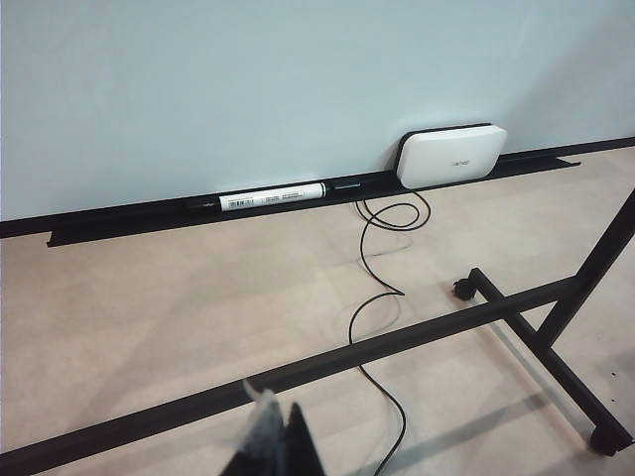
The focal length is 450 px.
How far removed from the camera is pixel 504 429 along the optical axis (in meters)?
1.024

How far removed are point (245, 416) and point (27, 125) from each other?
798 millimetres

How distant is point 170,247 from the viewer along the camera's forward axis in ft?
4.386

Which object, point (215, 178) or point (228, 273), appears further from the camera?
point (228, 273)

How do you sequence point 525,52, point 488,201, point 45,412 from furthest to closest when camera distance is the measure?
point 488,201
point 45,412
point 525,52

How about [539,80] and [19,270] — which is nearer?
[539,80]

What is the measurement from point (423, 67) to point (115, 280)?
1.064 metres

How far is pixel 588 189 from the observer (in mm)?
1874

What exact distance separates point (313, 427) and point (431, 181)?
686 mm

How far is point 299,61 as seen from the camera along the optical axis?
381 mm

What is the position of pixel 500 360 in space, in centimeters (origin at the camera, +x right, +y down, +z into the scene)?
(44.8, 31.2, 116.3)

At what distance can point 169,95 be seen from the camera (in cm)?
35.8

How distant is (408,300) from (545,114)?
0.802m

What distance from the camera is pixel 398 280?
134.0 centimetres

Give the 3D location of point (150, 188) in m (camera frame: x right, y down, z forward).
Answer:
(-0.157, -0.045, 0.403)

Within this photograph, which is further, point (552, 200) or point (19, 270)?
point (552, 200)

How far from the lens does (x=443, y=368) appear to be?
112.6 cm

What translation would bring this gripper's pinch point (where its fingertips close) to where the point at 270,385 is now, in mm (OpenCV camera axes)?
(-77, 188, 601)

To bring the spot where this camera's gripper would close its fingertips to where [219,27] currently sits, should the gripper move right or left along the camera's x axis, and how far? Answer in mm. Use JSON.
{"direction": "left", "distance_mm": 70}

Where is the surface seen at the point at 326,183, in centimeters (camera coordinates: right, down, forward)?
(0.1, -5.8, 46.9)

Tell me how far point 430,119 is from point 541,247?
123.1 cm

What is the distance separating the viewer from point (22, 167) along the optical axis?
1.142ft

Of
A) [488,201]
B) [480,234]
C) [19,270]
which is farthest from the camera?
[488,201]

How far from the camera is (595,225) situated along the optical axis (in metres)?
1.679

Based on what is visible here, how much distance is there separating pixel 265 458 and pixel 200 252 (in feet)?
4.289

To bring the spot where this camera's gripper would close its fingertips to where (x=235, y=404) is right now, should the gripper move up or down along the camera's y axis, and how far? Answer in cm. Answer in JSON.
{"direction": "down", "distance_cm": 21.6}

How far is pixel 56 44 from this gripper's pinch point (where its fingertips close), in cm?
32.1
